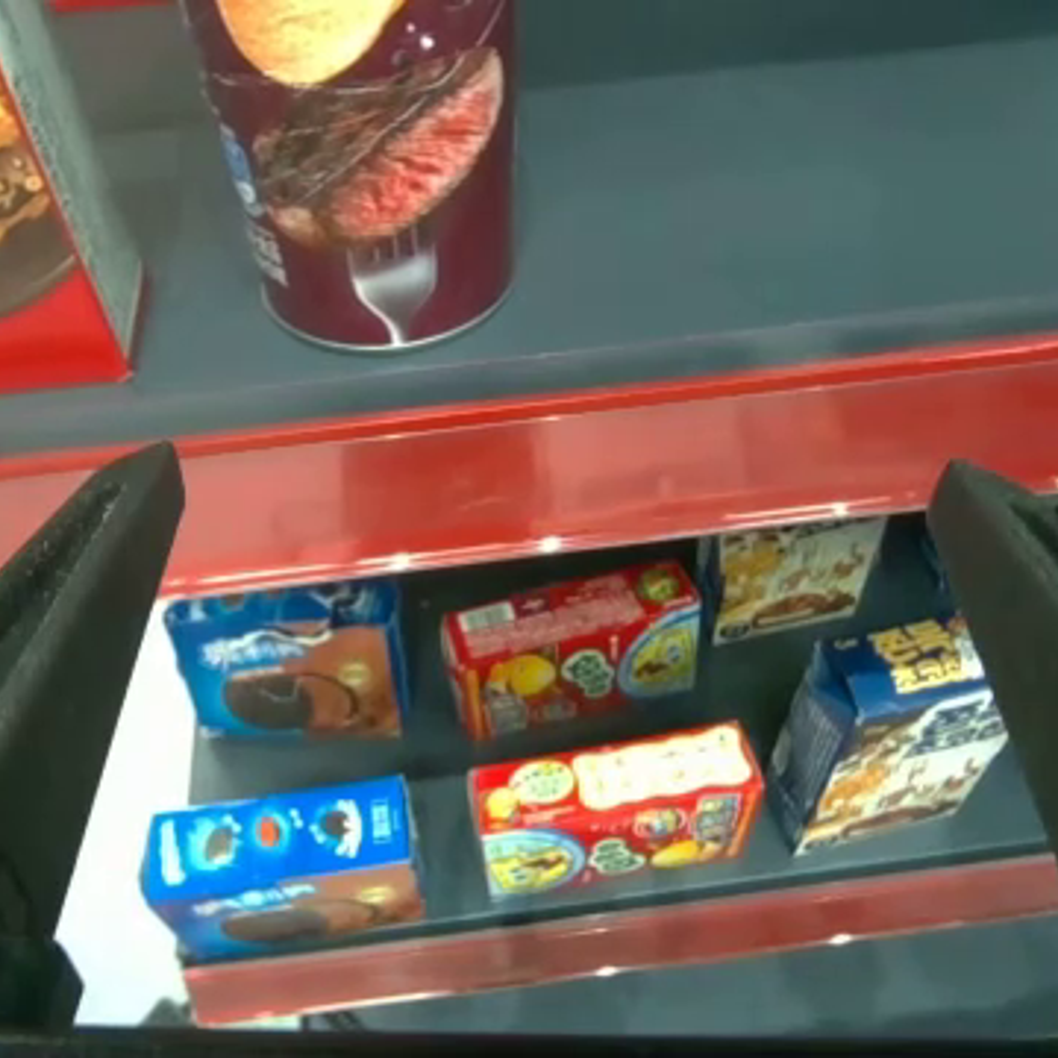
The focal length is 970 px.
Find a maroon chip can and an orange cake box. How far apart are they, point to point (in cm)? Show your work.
Maroon chip can: pixel (357, 86), depth ≈ 17.0 cm
Orange cake box: pixel (601, 812), depth ≈ 44.3 cm
Offset across the image ≈ 21.7 cm
Depth offset = 44.3 - 17.0 = 27.3 cm
Total distance = √(offset across the image² + depth offset²) = √(21.7² + 27.3²) = 34.9 cm
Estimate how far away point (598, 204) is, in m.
0.246
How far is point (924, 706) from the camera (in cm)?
41.1
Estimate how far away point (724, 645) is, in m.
0.569
